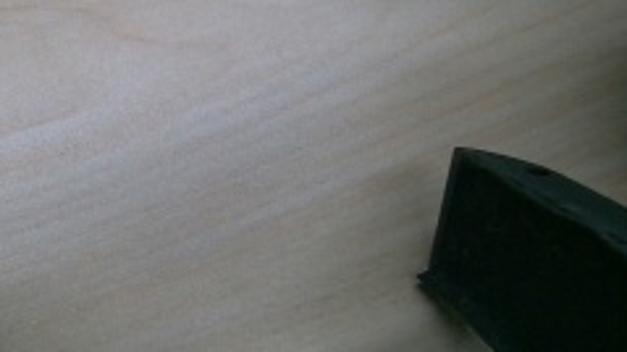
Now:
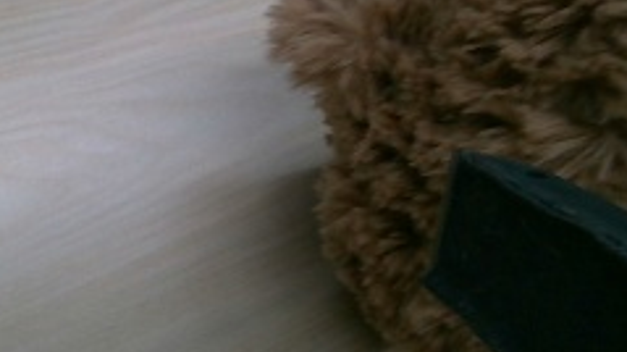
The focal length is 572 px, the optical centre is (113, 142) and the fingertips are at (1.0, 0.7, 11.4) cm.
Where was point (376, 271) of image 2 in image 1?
out of view
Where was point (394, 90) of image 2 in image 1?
out of view
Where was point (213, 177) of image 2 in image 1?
[485, 48]
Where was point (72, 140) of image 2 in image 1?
out of view
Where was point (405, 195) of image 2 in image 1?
out of view
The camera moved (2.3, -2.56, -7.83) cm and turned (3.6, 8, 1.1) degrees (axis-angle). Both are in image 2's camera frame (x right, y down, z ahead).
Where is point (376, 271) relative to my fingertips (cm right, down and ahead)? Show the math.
Same point in image 1: out of view, so can't triangulate
Depth by eye ≈ 14.2 cm
Right of the camera = (x - centre x) × depth / focal length = (376 - 113) × 14.2 / 572 = 6.5 cm
Down from the camera = (y - centre y) × depth / focal length = (271 - 142) × 14.2 / 572 = 3.2 cm
From the fingertips = (right, down, depth) - fingertips = (6.5, 3.2, 14.2) - (1.0, 0.7, 11.4) = (5.5, 2.5, 2.8) cm
Would the fingertips close on that exact spot? no
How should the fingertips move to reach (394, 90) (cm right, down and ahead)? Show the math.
Same point in image 1: out of view, so can't triangulate
Depth by eye ≈ 12.7 cm
Right of the camera = (x - centre x) × depth / focal length = (394 - 113) × 12.7 / 572 = 6.2 cm
Down from the camera = (y - centre y) × depth / focal length = (90 - 142) × 12.7 / 572 = -1.2 cm
From the fingertips = (right, down, depth) - fingertips = (6.2, -1.2, 12.7) - (1.0, 0.7, 11.4) = (5.2, -1.9, 1.3) cm
Would the fingertips close on that exact spot? no
